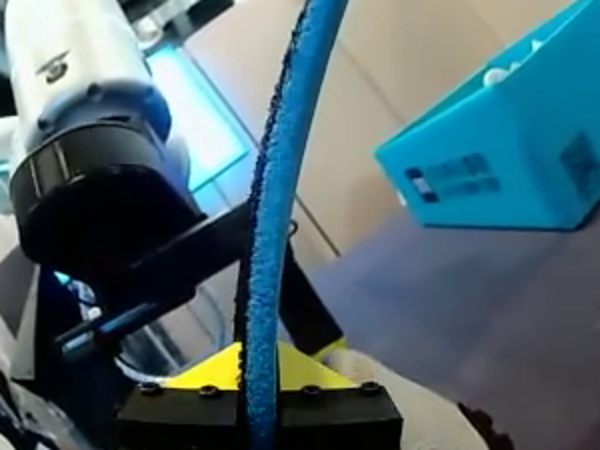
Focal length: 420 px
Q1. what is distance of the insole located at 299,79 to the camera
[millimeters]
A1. 77 millimeters.

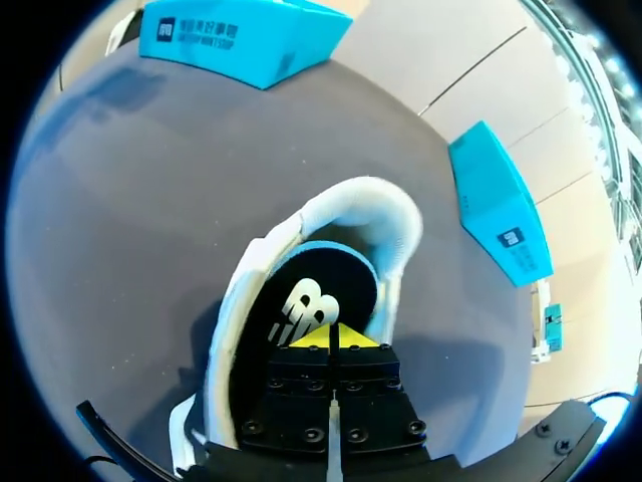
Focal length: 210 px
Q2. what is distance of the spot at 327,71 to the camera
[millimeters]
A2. 343 millimeters.

